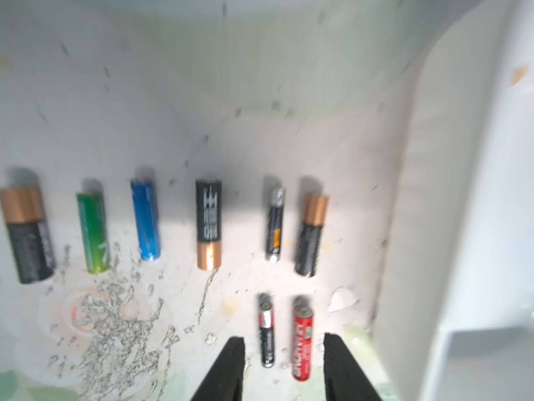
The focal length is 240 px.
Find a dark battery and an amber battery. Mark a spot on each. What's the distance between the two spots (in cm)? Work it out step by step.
Dark battery: at (208, 186), depth ≈ 12.3 cm
Amber battery: at (21, 201), depth ≈ 11.6 cm
Gap across the image ≈ 9.0 cm
Depth gap = 12.3 - 11.6 = 0.7 cm
Total distance = sqrt(gap across the image^2 + depth gap^2) = sqrt(9.0^2 + 0.7^2) = 9.0 cm
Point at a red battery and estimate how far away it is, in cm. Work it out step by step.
Location: (301, 360)
Opposite edges: (301, 381), (303, 305)
Span in the image = sqrt((303 - 301)^2 + (381 - 305)^2) = 76 px
True span ≈ 5.0 cm
Depth = focal length * true span / span in the image = 240 * 5.0 / 76 = 15.8 cm
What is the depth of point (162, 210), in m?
0.135
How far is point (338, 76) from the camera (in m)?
0.129
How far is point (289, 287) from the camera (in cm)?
15.5
